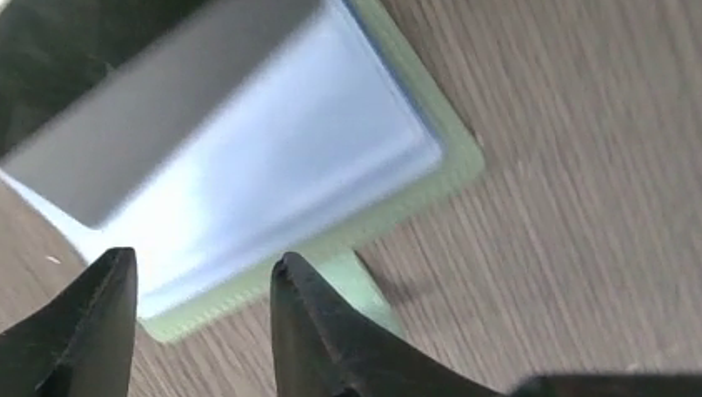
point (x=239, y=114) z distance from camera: 17.1 cm
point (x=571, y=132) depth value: 17.5 cm
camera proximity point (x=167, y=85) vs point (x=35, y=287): Point (x=167, y=85)
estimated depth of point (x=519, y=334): 20.1 cm
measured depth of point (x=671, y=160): 17.8 cm
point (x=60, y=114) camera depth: 16.6 cm
